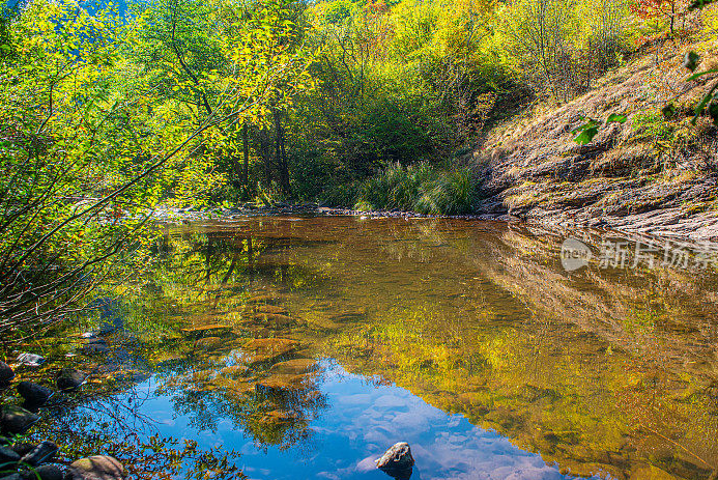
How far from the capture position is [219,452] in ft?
9.67

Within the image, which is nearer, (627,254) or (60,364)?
(60,364)

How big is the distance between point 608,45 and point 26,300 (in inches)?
700

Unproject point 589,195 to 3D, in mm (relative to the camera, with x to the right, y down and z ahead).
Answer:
(6627, -1278, 12123)

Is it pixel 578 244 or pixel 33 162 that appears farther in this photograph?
pixel 578 244

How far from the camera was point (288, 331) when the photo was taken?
196 inches

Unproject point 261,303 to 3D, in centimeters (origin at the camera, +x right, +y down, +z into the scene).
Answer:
(-136, 89, 605)

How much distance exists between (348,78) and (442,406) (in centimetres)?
1990

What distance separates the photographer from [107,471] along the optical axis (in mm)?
2631

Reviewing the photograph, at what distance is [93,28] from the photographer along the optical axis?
4.69 m

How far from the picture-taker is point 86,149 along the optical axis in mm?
4016

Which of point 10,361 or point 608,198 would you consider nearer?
point 10,361

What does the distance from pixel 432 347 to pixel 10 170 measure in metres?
3.91

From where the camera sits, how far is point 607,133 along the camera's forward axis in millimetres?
12230

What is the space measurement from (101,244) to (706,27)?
1462 cm

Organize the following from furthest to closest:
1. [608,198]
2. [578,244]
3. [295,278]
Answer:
[608,198] > [578,244] > [295,278]

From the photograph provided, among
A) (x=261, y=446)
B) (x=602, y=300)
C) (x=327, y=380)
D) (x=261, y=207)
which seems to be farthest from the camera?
(x=261, y=207)

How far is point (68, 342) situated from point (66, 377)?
3.69 feet

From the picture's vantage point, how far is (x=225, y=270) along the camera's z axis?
27.2ft

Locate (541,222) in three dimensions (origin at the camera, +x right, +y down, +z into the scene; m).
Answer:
(5.54, -0.53, 12.80)

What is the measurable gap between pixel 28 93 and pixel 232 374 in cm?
301

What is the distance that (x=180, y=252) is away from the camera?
10.7 meters

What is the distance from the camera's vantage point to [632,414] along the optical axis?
3003 millimetres
